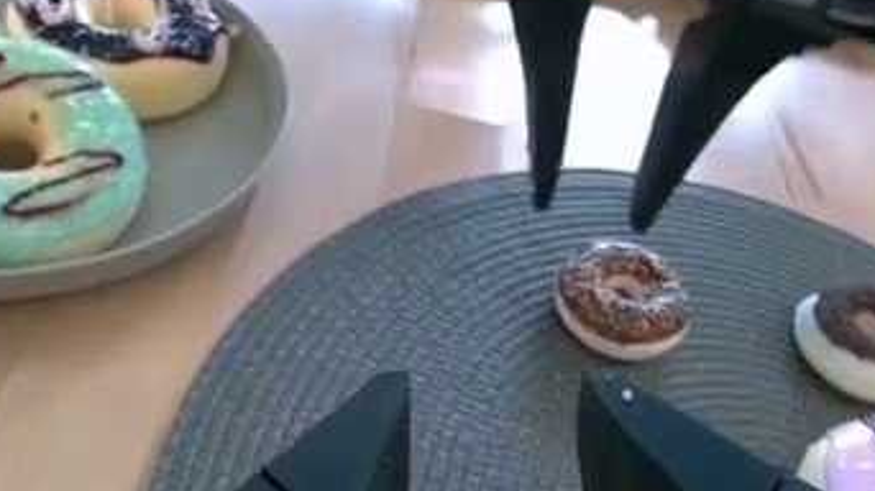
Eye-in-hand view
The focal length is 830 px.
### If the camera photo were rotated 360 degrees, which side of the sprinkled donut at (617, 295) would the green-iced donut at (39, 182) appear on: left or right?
Left.

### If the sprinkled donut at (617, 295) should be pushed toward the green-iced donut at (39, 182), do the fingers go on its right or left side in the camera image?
Right.

